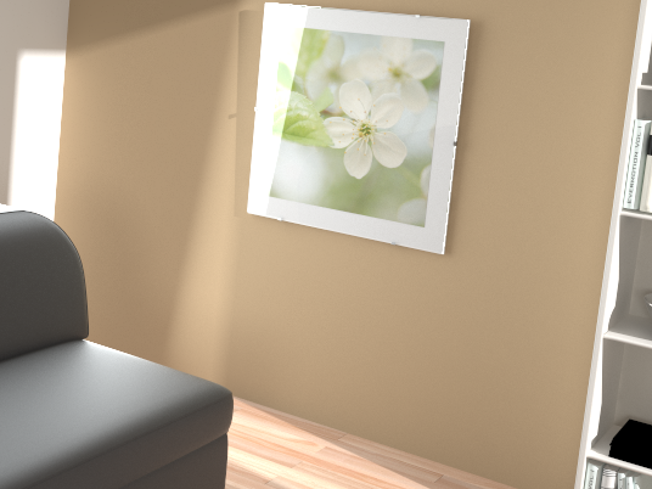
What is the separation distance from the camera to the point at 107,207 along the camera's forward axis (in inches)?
178

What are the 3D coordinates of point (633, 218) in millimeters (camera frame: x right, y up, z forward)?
(928, 85, 3361)

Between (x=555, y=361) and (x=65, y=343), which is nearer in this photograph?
(x=65, y=343)

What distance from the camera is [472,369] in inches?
151

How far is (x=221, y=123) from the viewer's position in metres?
4.19

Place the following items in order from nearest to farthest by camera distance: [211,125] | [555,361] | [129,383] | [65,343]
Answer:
[129,383]
[65,343]
[555,361]
[211,125]

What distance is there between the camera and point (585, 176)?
3.55m

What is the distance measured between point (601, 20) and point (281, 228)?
55.2 inches

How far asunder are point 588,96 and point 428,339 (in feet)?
3.35

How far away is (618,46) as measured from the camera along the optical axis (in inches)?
135

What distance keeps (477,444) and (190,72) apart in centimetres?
177

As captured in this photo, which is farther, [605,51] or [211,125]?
[211,125]

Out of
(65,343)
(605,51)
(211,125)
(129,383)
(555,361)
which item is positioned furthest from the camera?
(211,125)

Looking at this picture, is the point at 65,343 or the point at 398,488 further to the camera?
the point at 398,488

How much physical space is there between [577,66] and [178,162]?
164 centimetres

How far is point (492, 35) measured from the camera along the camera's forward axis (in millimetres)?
3626

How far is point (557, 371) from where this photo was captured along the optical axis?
369cm

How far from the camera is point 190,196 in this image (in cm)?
431

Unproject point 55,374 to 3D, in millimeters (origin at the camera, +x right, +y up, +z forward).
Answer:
(-751, -360, 2965)

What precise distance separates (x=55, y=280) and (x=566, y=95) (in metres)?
1.74

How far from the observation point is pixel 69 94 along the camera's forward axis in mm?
4540

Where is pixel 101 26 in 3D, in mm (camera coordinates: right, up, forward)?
(-948, 921, 4411)

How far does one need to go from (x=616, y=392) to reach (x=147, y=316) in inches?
75.2
